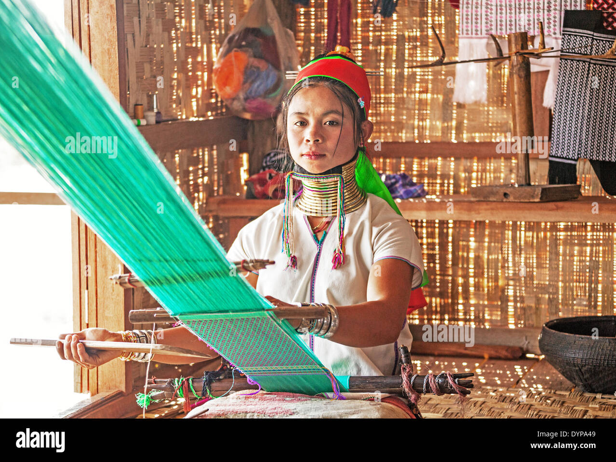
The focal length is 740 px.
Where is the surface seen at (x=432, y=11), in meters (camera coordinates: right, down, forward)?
(0.70, -1.23, 4.16)

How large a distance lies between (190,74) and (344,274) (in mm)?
2060

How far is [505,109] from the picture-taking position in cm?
414

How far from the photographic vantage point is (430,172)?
4.31 meters

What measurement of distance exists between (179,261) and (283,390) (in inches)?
17.3

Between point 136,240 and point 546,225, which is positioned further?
point 546,225

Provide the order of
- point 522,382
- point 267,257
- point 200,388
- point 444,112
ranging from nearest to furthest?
point 200,388
point 267,257
point 522,382
point 444,112

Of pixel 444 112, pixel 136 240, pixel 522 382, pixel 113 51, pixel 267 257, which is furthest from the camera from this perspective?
pixel 444 112

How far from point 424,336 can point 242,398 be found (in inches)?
108

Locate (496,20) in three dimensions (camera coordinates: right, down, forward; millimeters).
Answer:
(944, -1056, 3712)

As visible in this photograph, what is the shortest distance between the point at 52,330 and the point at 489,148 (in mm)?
2488

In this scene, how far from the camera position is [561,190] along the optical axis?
11.5 feet

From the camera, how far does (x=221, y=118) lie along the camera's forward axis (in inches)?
147

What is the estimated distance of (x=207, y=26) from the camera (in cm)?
362

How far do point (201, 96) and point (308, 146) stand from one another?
2026mm

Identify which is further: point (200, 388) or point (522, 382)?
point (522, 382)

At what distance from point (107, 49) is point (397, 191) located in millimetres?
1609

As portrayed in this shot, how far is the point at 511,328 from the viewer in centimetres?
400

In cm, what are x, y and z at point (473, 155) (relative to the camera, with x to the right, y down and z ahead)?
(93, -42, 418)

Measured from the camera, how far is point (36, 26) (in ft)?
3.18

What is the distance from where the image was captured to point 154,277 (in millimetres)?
1232

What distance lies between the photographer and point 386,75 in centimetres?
431
